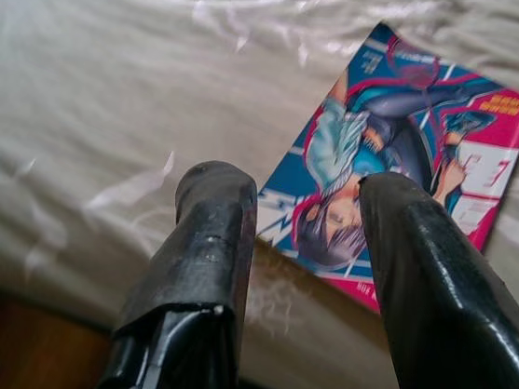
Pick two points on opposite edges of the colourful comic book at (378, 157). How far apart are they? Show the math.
True size ≈ 15.0 cm
Edges: (313, 116), (489, 228)
Size in the image = √((489 - 313)² + (228 - 116)²) = 209 px
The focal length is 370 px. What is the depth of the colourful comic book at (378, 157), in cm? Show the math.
Distance from the camera = focal length × true size / size in the image = 370 × 15.0 / 209 = 26.6 cm
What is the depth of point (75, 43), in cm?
34.0
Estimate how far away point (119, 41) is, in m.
0.34
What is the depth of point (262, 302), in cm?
24.9
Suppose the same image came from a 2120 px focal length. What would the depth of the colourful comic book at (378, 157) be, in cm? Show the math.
Distance from the camera = focal length × true size / size in the image = 2120 × 15.0 / 209 = 152.2 cm
